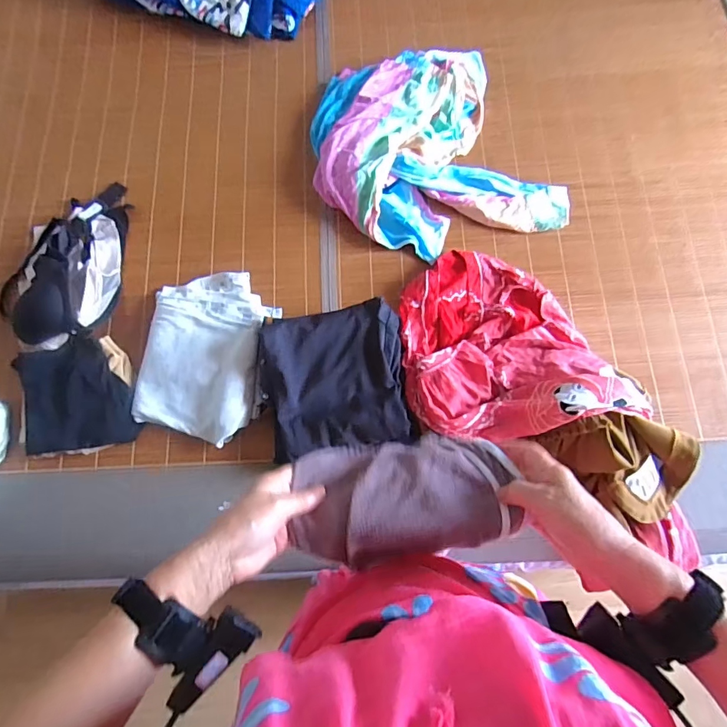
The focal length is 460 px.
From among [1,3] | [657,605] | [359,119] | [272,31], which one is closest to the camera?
[657,605]

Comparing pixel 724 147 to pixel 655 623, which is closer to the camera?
pixel 655 623

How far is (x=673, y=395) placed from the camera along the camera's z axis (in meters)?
0.78

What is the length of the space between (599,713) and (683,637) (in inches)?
6.81

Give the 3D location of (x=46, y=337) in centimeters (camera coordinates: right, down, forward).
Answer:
(-53.0, -4.4, 76.5)

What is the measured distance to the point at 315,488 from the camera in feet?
1.42

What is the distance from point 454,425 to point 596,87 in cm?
80.3

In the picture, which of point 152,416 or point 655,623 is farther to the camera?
point 152,416

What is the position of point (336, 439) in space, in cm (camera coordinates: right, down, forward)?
(-4.2, 11.8, 70.9)

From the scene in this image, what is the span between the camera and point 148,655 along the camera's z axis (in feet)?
1.07

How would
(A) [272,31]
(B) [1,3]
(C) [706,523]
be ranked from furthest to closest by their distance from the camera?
(B) [1,3]
(A) [272,31]
(C) [706,523]

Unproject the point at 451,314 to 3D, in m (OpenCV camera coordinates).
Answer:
(0.156, -0.087, 0.811)

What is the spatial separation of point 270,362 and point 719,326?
0.79 metres

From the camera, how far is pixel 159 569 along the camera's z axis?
13.74 inches

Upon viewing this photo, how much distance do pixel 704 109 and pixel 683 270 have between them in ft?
1.21

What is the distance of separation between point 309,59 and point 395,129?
30.6cm

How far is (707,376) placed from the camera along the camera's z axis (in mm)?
786

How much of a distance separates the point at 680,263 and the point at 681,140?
27.4 cm

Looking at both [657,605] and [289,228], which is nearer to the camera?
[657,605]

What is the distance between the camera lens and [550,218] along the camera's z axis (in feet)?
2.81

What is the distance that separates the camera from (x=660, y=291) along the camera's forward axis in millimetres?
813

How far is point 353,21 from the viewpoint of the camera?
1014 millimetres

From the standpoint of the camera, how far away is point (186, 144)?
950 mm
